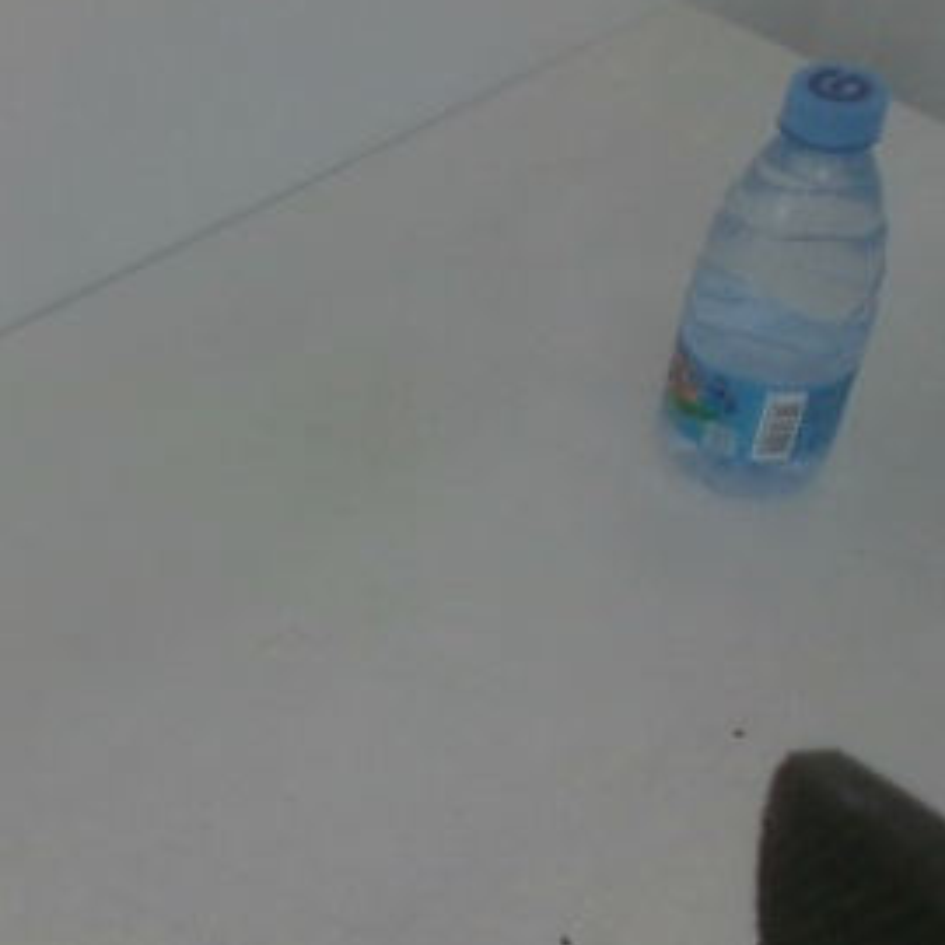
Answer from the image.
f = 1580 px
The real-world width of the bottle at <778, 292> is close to 2.4in.
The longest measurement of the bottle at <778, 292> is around 5.9in.
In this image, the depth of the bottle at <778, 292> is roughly 21.2in.
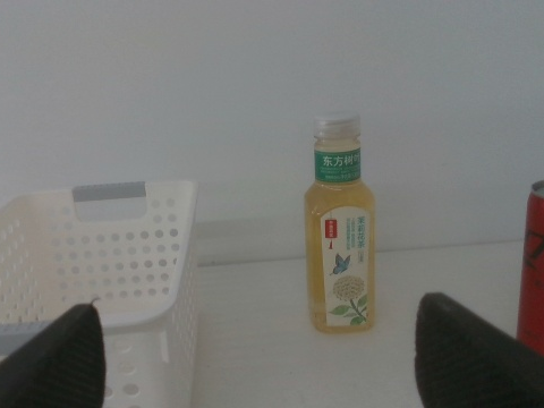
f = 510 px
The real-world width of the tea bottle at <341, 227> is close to 2.3in.
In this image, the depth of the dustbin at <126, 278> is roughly 21.4in.
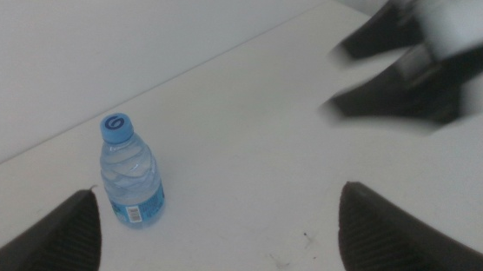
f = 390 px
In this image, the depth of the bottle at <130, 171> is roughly 16.7in.
